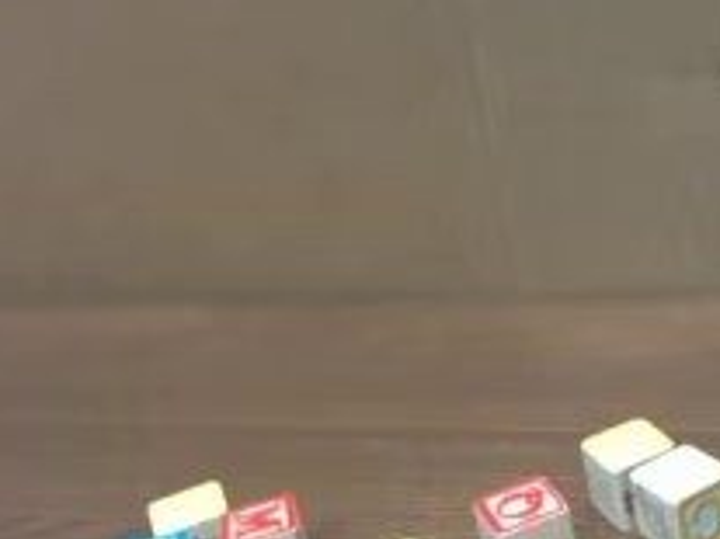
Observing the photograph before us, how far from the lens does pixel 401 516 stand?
0.50 m

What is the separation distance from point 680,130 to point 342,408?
0.24 meters

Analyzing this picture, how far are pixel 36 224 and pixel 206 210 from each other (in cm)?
16.8

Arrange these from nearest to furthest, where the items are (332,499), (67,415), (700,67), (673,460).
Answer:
1. (673,460)
2. (332,499)
3. (700,67)
4. (67,415)

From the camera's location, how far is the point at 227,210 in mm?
808

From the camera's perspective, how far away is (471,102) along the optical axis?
26.51 inches

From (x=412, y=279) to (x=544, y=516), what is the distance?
1.142 ft

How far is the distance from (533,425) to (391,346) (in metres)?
0.16

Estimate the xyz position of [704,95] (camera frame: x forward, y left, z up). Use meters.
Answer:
(0.596, -0.186, 0.095)

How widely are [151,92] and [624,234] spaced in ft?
1.11

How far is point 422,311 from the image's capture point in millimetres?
719

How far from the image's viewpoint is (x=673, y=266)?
64.2 cm

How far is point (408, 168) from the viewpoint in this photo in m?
0.71

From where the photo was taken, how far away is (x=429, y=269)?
0.73 meters

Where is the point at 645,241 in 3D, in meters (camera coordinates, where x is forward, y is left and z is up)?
(0.645, -0.167, 0.017)

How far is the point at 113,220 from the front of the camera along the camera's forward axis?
34.38 inches

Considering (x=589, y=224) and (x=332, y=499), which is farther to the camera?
(x=589, y=224)

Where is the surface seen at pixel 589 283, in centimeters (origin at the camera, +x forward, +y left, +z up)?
(67.5, -14.0, -0.8)

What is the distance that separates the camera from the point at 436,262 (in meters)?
0.73

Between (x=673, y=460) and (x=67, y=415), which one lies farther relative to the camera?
(x=67, y=415)

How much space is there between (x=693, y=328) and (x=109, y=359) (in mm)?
383

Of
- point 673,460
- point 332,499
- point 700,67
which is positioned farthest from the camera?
point 700,67

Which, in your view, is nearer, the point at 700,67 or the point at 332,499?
the point at 332,499
